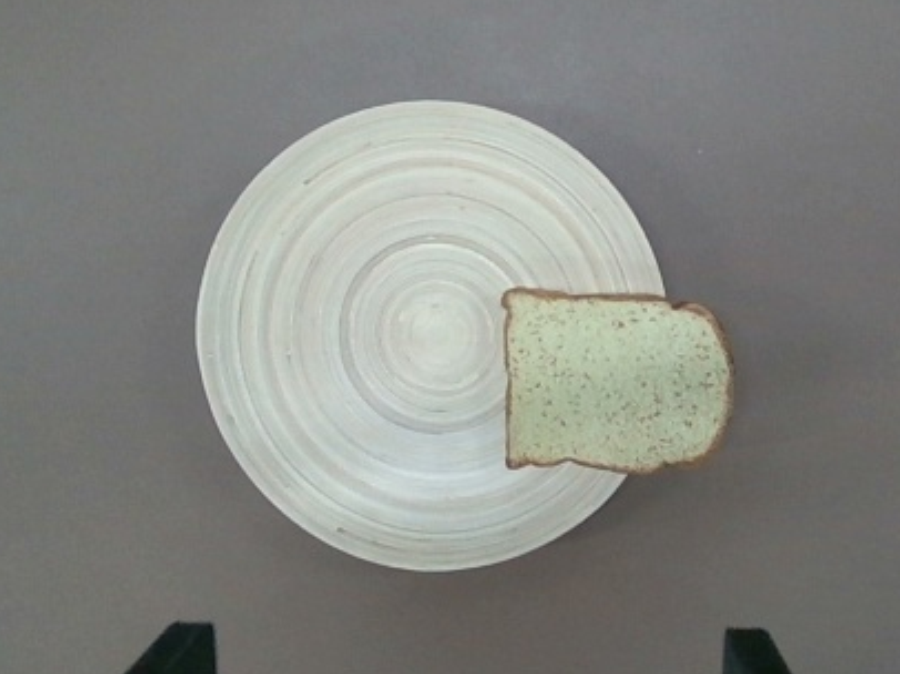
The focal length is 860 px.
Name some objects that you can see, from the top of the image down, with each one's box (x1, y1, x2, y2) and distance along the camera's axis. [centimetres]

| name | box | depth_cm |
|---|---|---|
| white round plate | [197, 102, 663, 570] | 56.8 |
| bread slice | [503, 288, 734, 472] | 52.8 |

